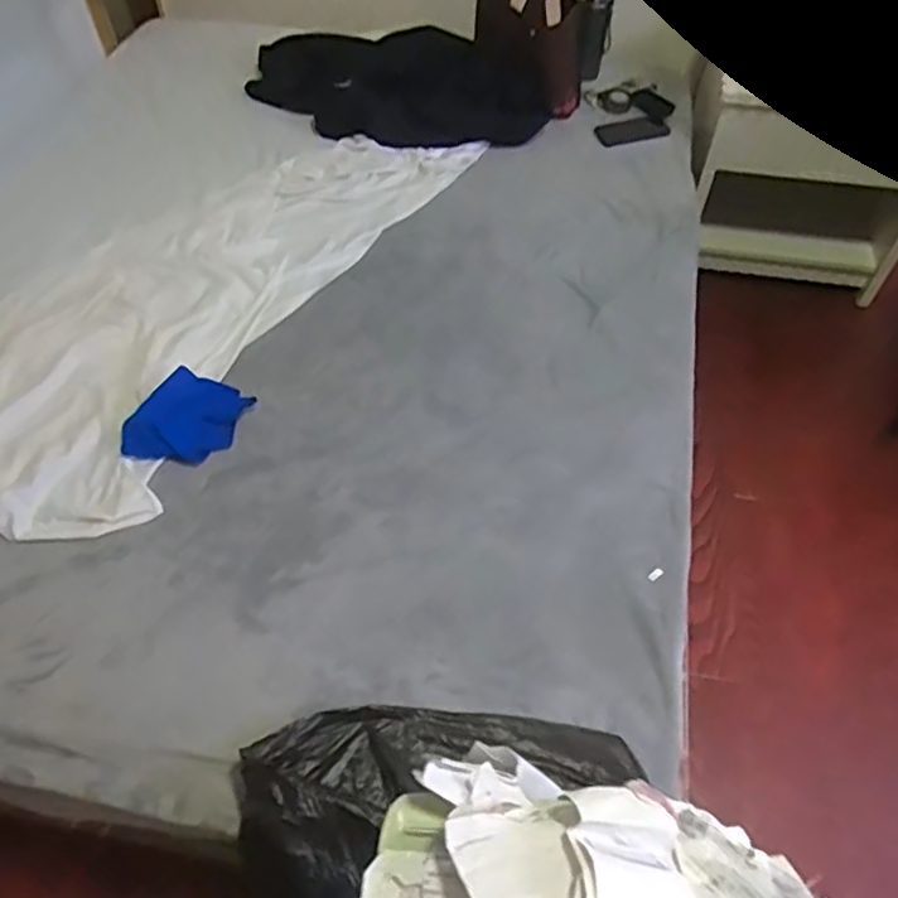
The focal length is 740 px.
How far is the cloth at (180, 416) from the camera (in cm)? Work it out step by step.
Edge pixels: (140, 404), (230, 447)
Actual span ~ 16.2 cm
Span in pixels = sqrt((230 - 140)**2 + (447 - 404)**2) = 100 px
Distance = focal length * actual span / span in pixels = 740 * 16.2 / 100 = 119.9 cm
